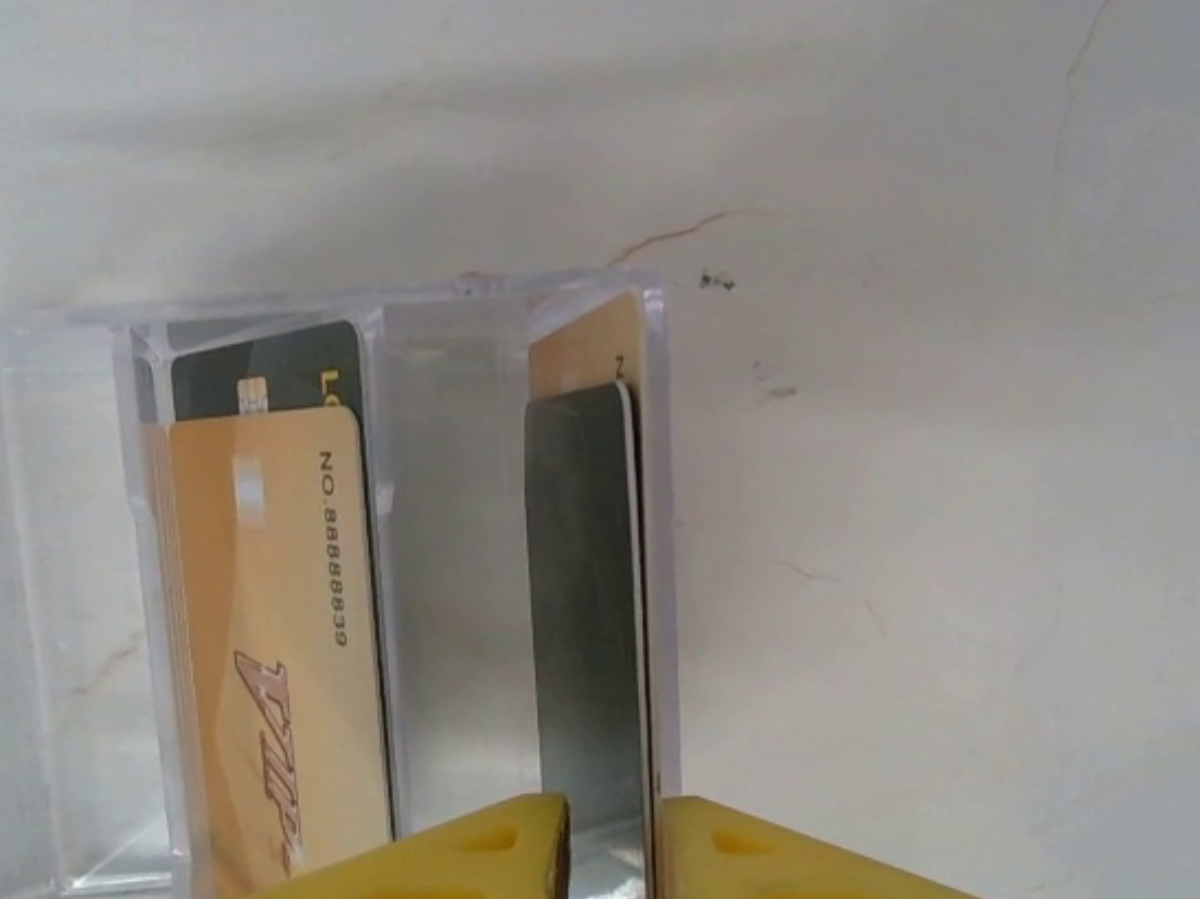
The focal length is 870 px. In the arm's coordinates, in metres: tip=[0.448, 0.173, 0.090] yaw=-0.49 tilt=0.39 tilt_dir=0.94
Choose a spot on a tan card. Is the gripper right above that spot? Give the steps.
Tan card: pixel (268, 483)
Going straight down, the gripper lands at: (592, 672)
Gap right in the image ≈ -0.045 m
Gap up in the image ≈ 0.037 m
Image right, in the arm's axes = (cos(yaw), sin(yaw)) = (cos(-0.49), sin(-0.49)) = (0.882, -0.471)
Image up, in the arm's axes = (-sin(yaw), cos(yaw)) = (0.471, 0.882)
Move = gap right × image right + gap up × image up = -0.045 × (0.882, -0.471) + 0.037 × (0.471, 0.882) = (-0.022, 0.054) m
Goal = tip + move = (0.448, 0.173) + (-0.022, 0.054) = (0.426, 0.227) m
Length of the move = √((-0.022)² + 0.054²) = 0.058 m
Lined up (within 0.02 m)? 0.058 ≥ 0.02, so no
